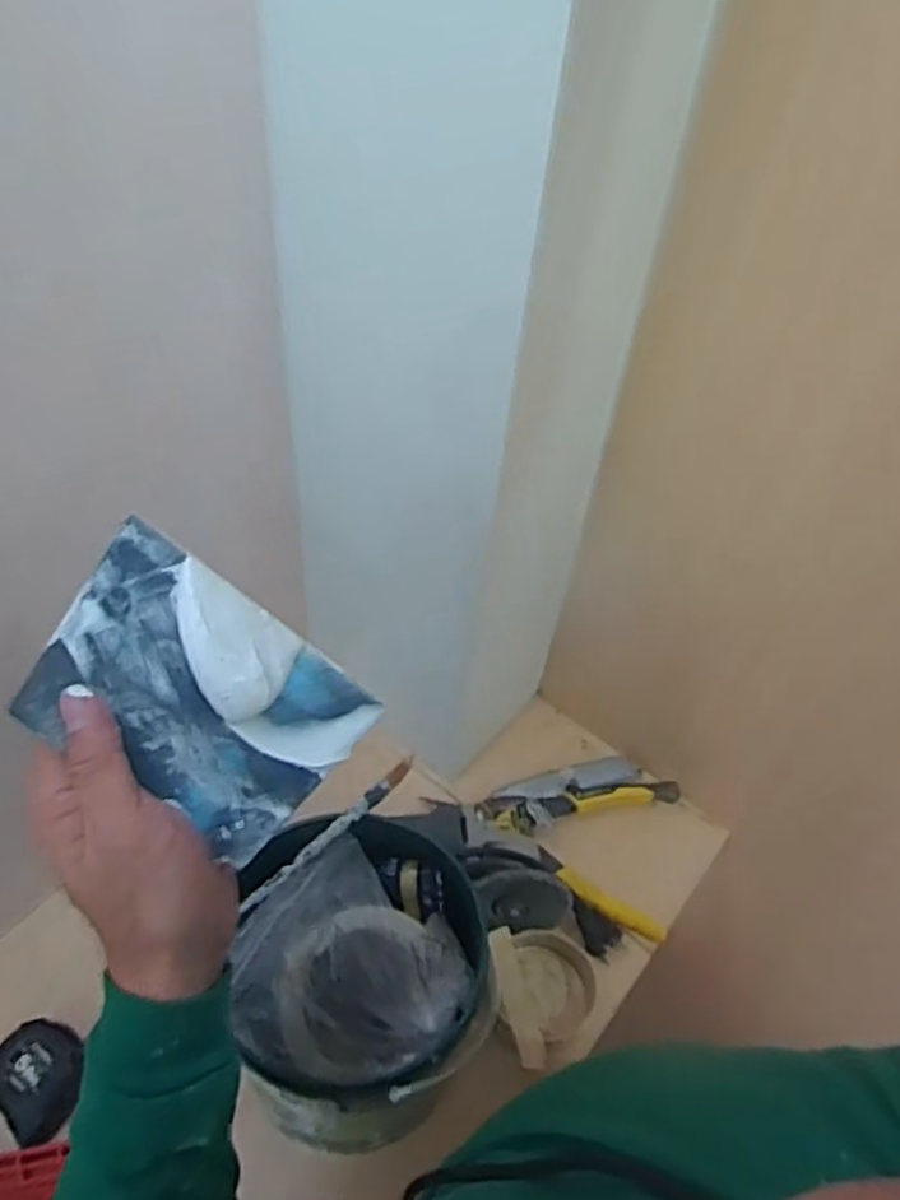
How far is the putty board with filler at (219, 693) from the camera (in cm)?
38.9
